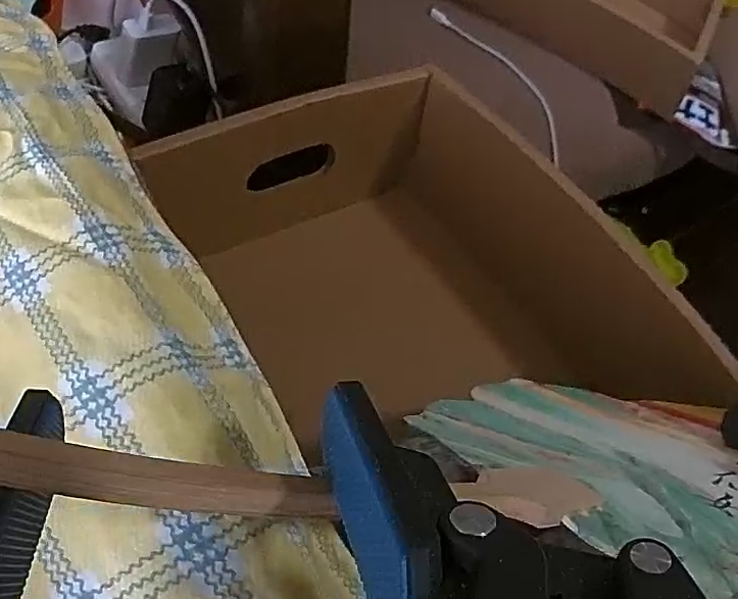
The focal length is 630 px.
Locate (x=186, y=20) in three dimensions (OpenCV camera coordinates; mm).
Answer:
(-145, -235, 475)

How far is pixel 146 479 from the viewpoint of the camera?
92 millimetres

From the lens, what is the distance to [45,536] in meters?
0.123

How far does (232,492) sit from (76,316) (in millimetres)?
82

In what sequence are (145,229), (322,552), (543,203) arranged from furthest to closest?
1. (543,203)
2. (145,229)
3. (322,552)

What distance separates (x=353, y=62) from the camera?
1.882 feet

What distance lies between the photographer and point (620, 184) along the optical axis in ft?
2.185

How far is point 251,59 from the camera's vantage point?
0.423 metres

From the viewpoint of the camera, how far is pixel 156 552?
125mm

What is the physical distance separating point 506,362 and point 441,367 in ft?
0.152

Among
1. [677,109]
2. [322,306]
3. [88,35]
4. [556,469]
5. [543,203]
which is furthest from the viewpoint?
[677,109]

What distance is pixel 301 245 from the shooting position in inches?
17.81

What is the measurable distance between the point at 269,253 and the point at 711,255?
104.0 cm

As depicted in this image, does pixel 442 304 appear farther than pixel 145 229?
Yes

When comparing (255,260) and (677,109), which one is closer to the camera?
(255,260)

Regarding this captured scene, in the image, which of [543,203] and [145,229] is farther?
[543,203]

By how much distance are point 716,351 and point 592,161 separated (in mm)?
353

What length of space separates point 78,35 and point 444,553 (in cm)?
63.0

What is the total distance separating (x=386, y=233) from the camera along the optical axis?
47.2 centimetres

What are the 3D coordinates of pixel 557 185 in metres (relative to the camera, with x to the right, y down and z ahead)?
(0.117, -0.065, 0.368)

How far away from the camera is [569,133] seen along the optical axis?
0.594 metres

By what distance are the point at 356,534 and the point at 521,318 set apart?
0.360 meters

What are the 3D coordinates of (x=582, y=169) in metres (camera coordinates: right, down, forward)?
(0.223, -0.123, 0.609)
